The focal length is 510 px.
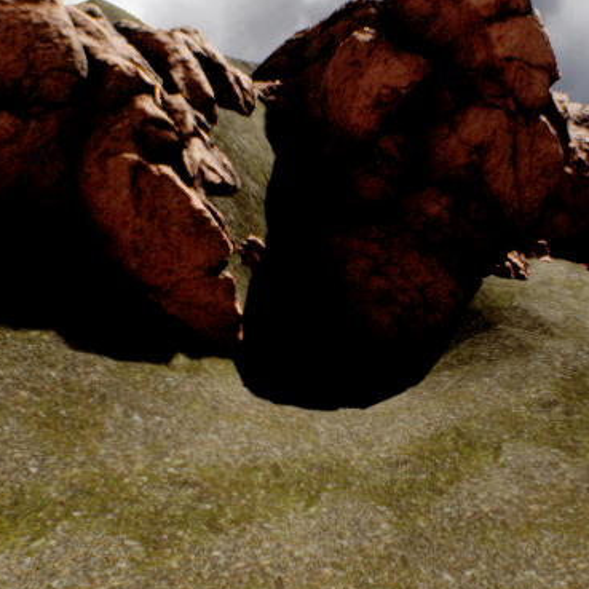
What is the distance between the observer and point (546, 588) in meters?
5.41

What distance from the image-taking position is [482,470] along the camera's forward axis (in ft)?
23.3

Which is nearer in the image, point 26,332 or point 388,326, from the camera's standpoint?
point 26,332

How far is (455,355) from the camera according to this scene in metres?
10.5

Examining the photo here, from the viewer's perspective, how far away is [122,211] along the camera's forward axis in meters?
9.13

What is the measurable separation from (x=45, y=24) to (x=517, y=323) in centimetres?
1004

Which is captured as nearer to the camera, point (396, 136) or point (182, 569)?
point (182, 569)

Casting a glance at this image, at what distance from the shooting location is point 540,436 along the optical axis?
7637 mm

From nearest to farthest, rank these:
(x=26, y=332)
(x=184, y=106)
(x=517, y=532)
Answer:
(x=517, y=532) < (x=26, y=332) < (x=184, y=106)

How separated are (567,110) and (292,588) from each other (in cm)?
1615

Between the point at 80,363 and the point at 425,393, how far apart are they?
19.8ft

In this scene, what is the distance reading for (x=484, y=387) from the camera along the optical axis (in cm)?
895

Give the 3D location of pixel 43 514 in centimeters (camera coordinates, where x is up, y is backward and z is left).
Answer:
(-251, -588, 280)

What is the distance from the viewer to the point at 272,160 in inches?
526

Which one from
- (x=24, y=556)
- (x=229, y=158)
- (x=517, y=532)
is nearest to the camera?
(x=24, y=556)

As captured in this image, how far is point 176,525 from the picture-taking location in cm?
590

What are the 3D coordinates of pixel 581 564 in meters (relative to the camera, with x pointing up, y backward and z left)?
(-3.31, -5.67, -3.52)

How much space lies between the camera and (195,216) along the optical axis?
926cm

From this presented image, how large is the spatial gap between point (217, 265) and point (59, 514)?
477cm

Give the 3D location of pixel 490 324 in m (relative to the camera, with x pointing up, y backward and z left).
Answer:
(-0.67, -10.64, -4.26)

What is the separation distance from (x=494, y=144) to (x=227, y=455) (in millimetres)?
10500

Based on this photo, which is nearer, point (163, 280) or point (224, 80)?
point (163, 280)

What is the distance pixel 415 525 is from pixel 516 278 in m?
7.65
